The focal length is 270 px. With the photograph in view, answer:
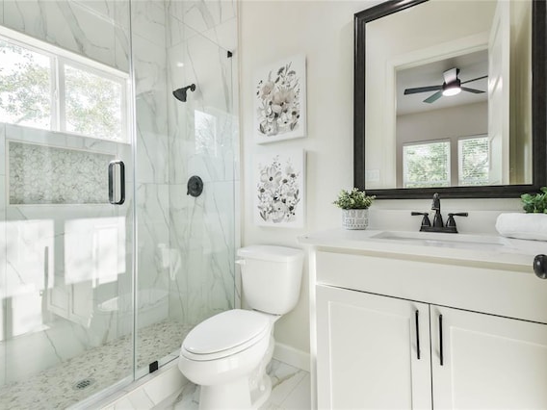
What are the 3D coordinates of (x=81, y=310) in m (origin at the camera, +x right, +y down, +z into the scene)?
(-1.18, 0.65, 1.74)

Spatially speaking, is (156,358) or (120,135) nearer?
(156,358)

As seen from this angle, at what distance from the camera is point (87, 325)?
1.76 metres

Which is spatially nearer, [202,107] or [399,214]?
[399,214]

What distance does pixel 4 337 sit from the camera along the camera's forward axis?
1502mm

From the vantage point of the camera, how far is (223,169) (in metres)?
1.98

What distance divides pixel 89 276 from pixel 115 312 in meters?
0.29

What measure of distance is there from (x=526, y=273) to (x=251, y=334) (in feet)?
3.38

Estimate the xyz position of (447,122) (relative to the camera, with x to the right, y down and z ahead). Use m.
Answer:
(0.82, -0.39, 1.23)

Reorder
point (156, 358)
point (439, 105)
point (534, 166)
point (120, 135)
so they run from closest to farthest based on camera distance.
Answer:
1. point (534, 166)
2. point (439, 105)
3. point (156, 358)
4. point (120, 135)

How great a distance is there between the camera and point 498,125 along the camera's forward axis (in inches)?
43.7

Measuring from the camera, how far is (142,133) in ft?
6.18

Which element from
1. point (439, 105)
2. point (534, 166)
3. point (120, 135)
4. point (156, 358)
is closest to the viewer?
point (534, 166)

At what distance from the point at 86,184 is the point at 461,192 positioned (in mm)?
2157

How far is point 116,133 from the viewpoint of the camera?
1.94m

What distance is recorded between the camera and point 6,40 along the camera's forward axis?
5.08 feet

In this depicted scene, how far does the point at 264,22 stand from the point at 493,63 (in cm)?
136

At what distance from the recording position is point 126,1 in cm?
192

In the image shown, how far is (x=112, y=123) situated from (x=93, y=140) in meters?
0.17

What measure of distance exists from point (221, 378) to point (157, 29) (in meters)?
2.39

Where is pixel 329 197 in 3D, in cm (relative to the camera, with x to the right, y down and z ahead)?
(33, -4, 155)

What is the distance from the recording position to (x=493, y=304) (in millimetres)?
763

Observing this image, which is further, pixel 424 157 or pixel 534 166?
pixel 424 157
